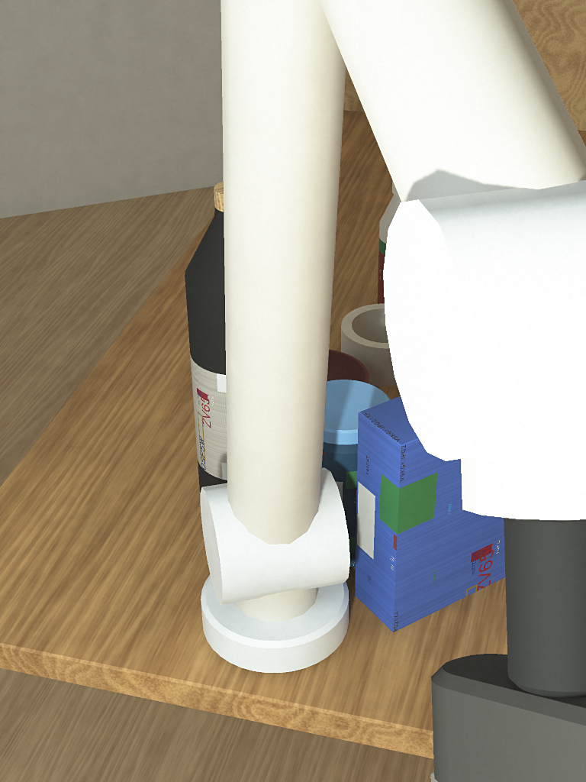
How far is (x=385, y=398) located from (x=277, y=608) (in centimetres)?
20.2

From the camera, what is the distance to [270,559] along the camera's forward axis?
92.4cm

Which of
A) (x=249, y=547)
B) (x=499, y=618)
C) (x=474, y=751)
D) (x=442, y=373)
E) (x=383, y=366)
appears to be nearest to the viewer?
(x=442, y=373)

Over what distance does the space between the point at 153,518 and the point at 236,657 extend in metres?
0.21

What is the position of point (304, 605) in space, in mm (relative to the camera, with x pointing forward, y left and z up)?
(976, -9, -172)

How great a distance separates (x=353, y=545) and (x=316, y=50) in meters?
0.51

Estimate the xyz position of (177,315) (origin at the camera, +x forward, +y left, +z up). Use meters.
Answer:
(1.463, 0.139, 0.091)

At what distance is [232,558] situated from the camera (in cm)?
91.7

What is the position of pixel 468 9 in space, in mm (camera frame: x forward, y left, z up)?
(458, -66, 143)

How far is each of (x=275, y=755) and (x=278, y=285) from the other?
1.37 m

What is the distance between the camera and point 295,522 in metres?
0.91

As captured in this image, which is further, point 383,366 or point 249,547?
point 383,366

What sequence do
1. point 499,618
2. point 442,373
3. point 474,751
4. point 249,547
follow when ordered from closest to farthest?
point 442,373
point 474,751
point 249,547
point 499,618

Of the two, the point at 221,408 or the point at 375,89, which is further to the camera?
the point at 221,408

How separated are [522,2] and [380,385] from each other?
2.760 ft

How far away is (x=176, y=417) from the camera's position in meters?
1.28

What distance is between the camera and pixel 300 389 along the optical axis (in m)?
0.82

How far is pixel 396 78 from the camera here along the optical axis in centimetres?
46.0

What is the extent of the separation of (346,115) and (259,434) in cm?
127.2

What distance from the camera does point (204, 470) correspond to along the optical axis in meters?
1.14

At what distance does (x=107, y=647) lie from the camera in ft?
3.28

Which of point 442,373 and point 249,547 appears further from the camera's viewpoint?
point 249,547

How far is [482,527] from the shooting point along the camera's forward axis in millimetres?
1010
